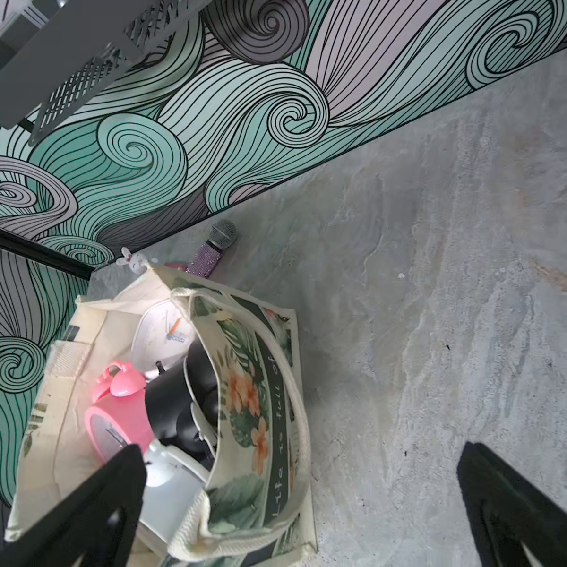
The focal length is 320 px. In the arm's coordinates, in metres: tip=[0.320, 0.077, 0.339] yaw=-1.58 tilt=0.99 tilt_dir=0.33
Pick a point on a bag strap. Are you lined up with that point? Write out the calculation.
Bag strap: at (195, 544)
Spot straight below the gripper: (429, 449)
Offset right in the image ≈ -0.124 m
Offset up in the image ≈ -0.051 m
Image right, in the arm's axes = (cos(yaw), sin(yaw)) = (cos(-1.58), sin(-1.58)) = (-0.009, -1.000)
Image up, in the arm's axes = (-sin(yaw), cos(yaw)) = (1.000, -0.009)
Move = offset right * image right + offset up * image up = -0.124 * (-0.009, -1.000) + (-0.051) * (1.000, -0.009) = (-0.050, 0.124) m
Target = tip + move = (0.320, 0.077) + (-0.050, 0.124) = (0.270, 0.201) m
Length of the move = sqrt((-0.050)^2 + 0.124^2) = 0.134 m
Lined up (within 0.02 m)? 0.134 >= 0.02, so no
